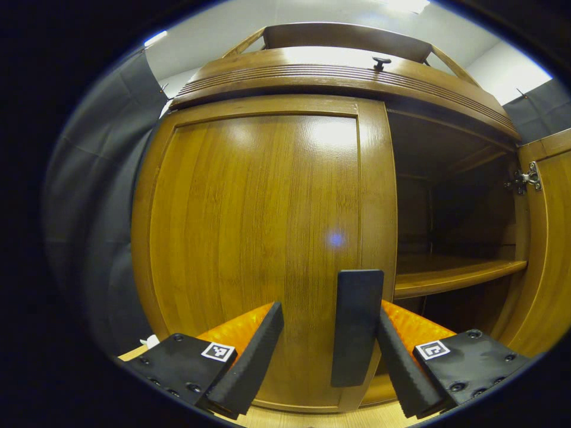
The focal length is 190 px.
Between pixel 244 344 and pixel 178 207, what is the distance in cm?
14.7

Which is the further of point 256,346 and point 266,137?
point 266,137

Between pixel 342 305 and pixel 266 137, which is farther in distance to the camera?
pixel 266 137

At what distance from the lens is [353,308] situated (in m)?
0.108

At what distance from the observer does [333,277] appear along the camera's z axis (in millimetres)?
143

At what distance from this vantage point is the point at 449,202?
1.165 ft

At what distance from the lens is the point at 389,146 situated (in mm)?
148

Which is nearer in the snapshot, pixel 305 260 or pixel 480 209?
pixel 305 260

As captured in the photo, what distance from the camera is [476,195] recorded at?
0.813ft

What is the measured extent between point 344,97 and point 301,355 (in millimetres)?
305

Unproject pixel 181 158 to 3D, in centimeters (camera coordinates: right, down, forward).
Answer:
(-11.4, -6.6, 17.5)

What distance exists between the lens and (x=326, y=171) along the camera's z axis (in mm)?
154

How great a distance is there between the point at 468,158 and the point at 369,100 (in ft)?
0.856

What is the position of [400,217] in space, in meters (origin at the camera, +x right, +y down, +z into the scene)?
(0.329, 0.010, 0.475)

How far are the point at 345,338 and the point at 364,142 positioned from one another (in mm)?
186

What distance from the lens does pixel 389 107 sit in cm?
16.0

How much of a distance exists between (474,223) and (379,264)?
34.0 cm

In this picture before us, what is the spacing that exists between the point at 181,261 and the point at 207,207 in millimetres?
65

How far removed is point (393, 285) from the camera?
0.439 feet

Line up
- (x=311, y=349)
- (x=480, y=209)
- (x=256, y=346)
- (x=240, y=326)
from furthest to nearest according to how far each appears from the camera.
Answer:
(x=480, y=209) → (x=311, y=349) → (x=240, y=326) → (x=256, y=346)

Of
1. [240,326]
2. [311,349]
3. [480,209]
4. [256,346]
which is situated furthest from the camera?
[480,209]

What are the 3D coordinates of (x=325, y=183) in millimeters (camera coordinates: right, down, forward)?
(32, -29, 153)

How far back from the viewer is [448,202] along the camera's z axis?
36.2cm
